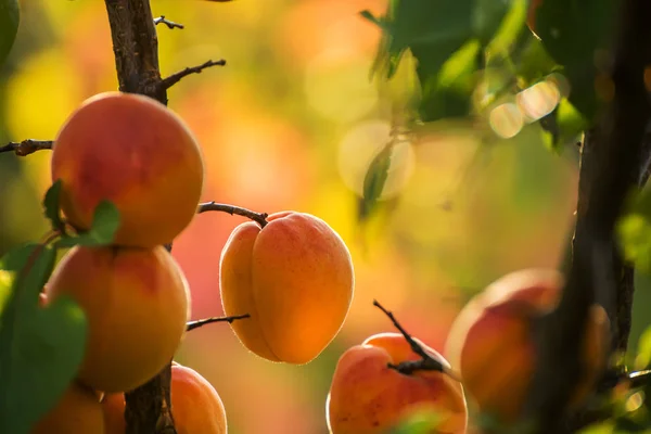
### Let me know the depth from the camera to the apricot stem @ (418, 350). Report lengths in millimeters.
~466 mm

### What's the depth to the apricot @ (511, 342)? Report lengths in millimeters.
~418 mm

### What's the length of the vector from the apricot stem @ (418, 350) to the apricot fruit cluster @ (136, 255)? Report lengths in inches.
~4.0 in

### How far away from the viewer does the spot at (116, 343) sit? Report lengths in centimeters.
~41.4 cm

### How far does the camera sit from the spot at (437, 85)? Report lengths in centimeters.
~37.6 cm

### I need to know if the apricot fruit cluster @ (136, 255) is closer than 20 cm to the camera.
no

